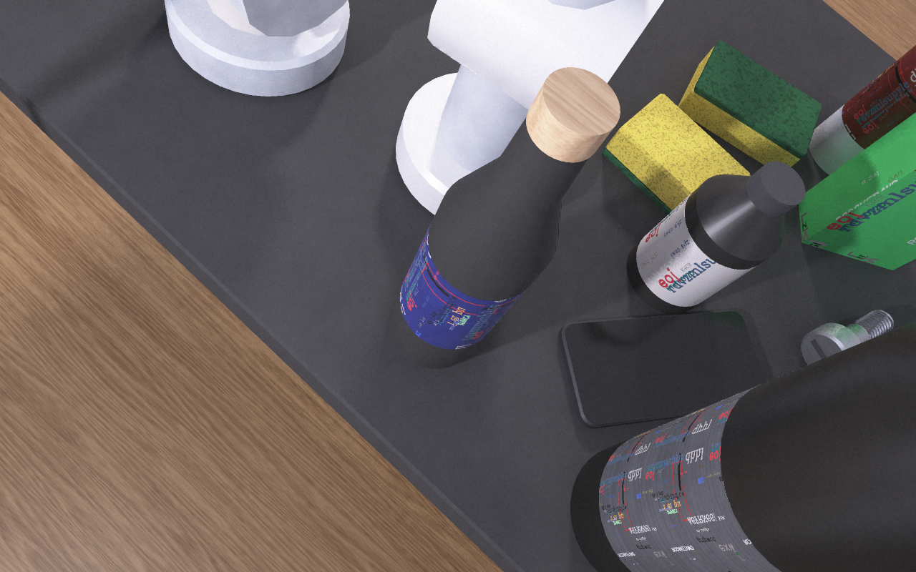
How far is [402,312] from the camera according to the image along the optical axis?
0.399 m

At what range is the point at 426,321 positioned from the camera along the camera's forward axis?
0.375m

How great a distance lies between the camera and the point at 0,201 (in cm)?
100.9

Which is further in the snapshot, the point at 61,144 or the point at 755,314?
the point at 755,314

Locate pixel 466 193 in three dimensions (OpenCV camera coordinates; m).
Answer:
(0.004, -0.041, 0.301)

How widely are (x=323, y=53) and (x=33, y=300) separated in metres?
0.733

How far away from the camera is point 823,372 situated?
0.251 metres

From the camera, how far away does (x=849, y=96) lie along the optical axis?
65.9cm

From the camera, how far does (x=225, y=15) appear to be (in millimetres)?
451

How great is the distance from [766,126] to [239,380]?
77.0 centimetres

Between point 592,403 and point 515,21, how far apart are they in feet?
0.792

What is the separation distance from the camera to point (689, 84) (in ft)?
1.972

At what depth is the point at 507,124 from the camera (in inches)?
16.21

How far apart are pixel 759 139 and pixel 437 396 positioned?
0.357 meters

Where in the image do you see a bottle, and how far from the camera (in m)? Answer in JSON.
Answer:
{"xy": [713, 237], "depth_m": 0.418}

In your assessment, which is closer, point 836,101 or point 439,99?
point 439,99

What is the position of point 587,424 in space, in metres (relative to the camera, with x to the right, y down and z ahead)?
(0.084, 0.090, 0.440)

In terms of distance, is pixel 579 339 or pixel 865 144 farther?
pixel 865 144
